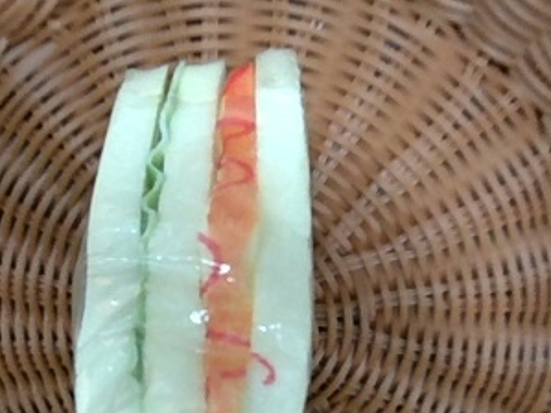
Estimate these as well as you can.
- Where along the depth axis is the basket seen at (533, 170), counting from the camera, in cm? Leave out the unit.
= 22.6
- Between the point at (478, 124) and the sandwich seen at (196, 354), which is further from where the shot was taken?
= point at (478, 124)
- between the point at (34, 181) and the point at (234, 259) which is further from camera
= point at (34, 181)
- Estimate the real-world distance between the sandwich seen at (196, 354) and the point at (233, 4). Use cm. Leave out the unit.
= 12.3
- The point at (410, 100) is less than 50 cm from camera, true? Yes or no?
= Yes.
- Work out how far the point at (233, 4) is from the camera's viewpoint. Use cm. Leave out the unit.
= 22.4
- does the point at (284, 330) exceed 24 cm in distance from the camera
Yes or no?
= No.
- The point at (205, 139) — depth, in cm? Leave out the unit.
= 16.3
